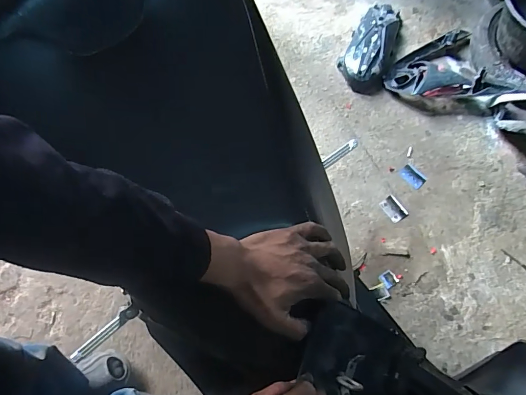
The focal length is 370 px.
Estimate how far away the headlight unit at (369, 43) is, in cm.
142.1
